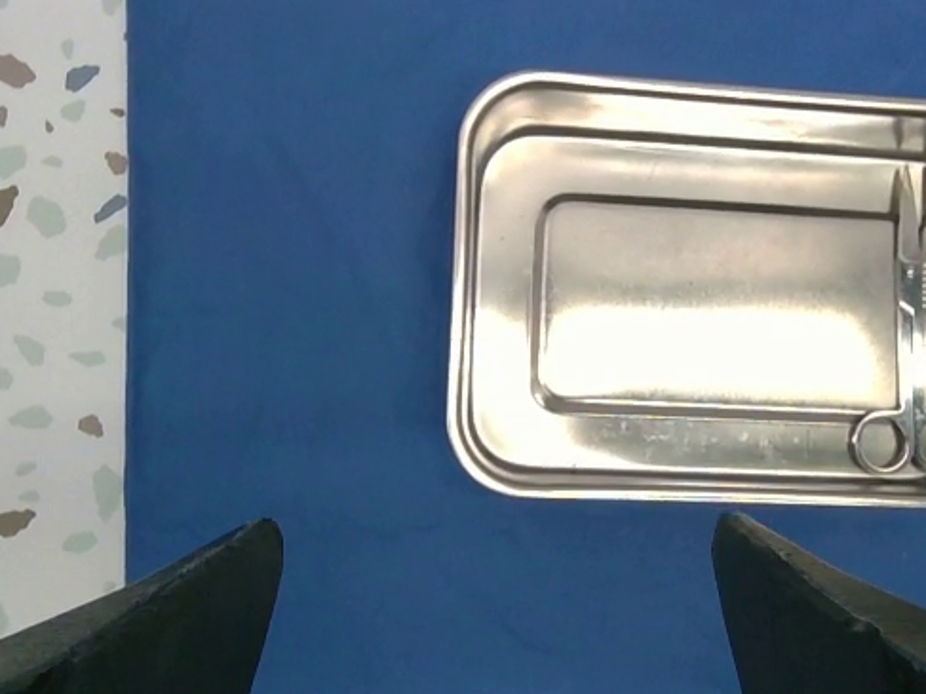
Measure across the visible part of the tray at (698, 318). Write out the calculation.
True size ~ 16.3 cm
Edges: (749, 500), (765, 91)
Apparent size = sqrt((765 - 749)**2 + (500 - 91)**2) = 409 px
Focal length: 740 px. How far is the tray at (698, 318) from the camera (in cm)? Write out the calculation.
Distance from the camera = focal length * true size / apparent size = 740 * 16.3 / 409 = 29.5 cm
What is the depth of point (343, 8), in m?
0.315
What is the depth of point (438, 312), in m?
0.316
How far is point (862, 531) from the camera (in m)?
0.328
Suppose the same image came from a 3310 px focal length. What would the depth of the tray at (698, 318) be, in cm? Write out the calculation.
Distance from the camera = focal length * true size / apparent size = 3310 * 16.3 / 409 = 131.9 cm
